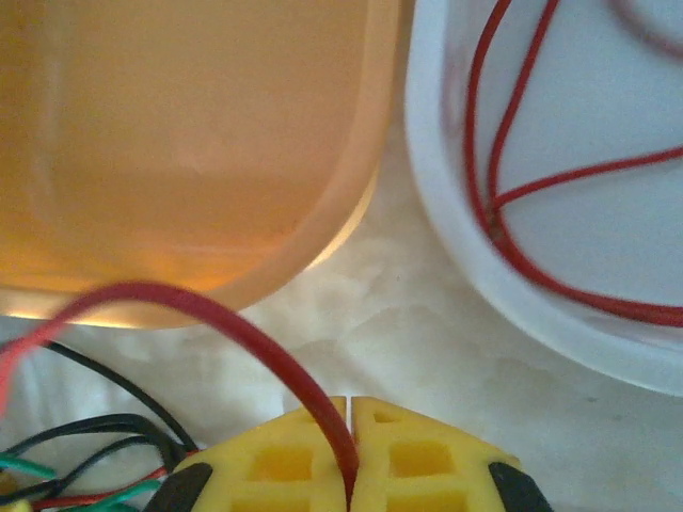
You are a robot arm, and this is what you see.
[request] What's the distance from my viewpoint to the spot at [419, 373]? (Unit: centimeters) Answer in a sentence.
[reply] The estimated depth of the spot at [419, 373] from the camera is 13.5 cm.
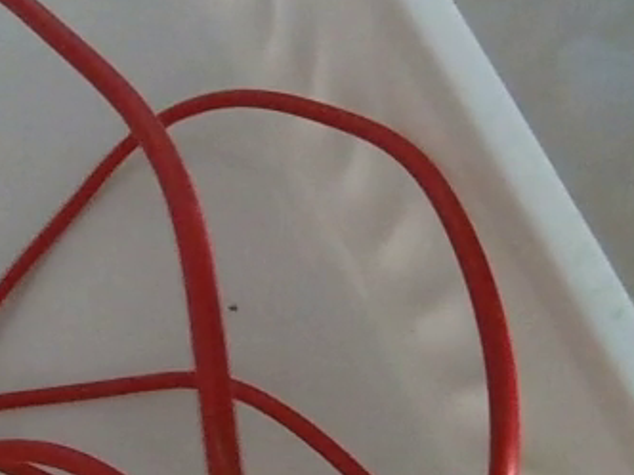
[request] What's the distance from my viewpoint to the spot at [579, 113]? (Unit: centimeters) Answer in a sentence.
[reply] The estimated depth of the spot at [579, 113] from the camera is 15.8 cm.
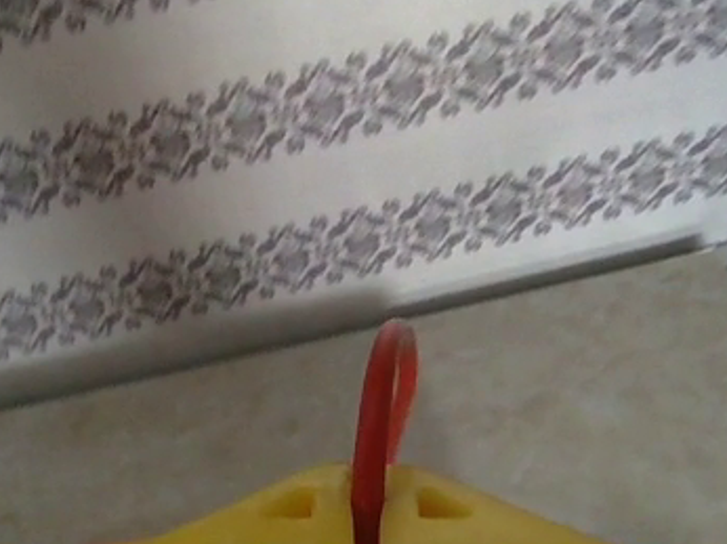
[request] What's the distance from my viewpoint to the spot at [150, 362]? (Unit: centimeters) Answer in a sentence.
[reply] The estimated depth of the spot at [150, 362] from the camera is 73.0 cm.
